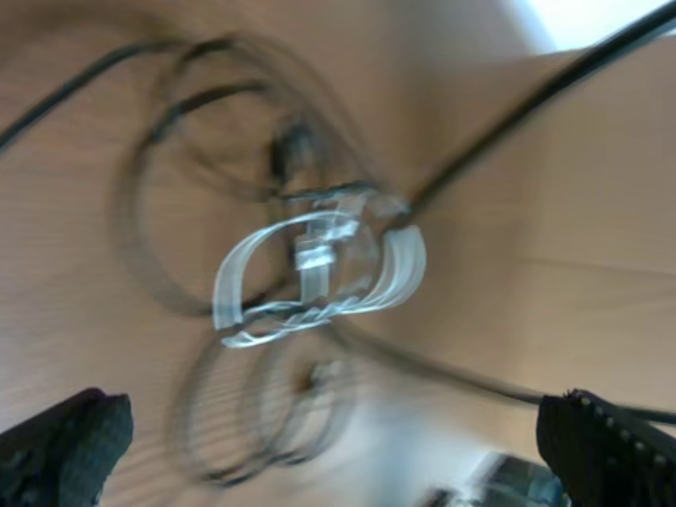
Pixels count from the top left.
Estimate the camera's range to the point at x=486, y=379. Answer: About 0.860 meters
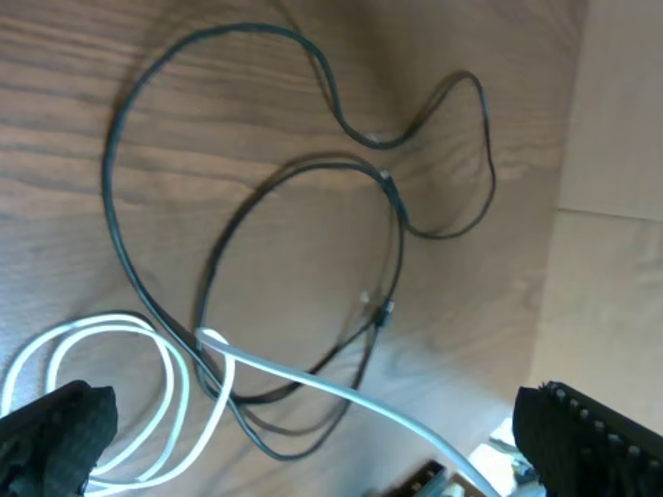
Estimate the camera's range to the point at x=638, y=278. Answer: About 0.740 meters
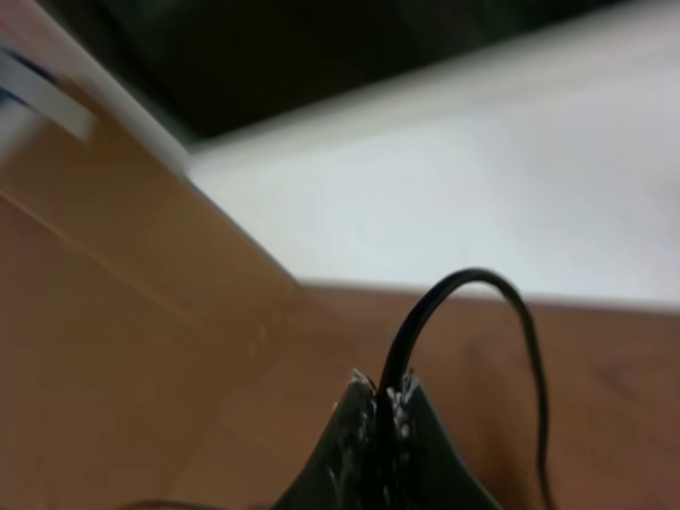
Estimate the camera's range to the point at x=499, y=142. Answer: About 0.478 meters
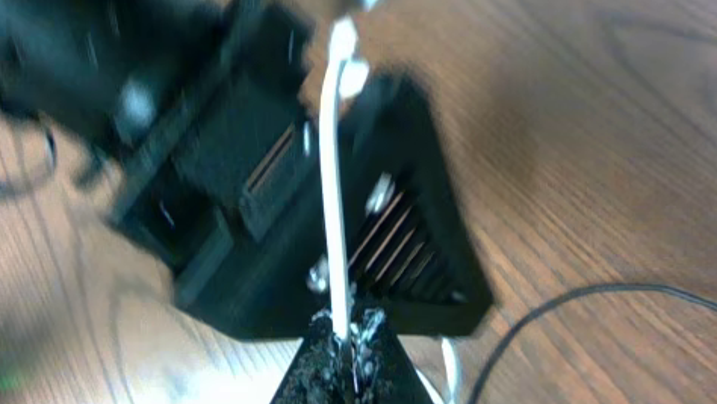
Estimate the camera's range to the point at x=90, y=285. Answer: About 0.443 meters
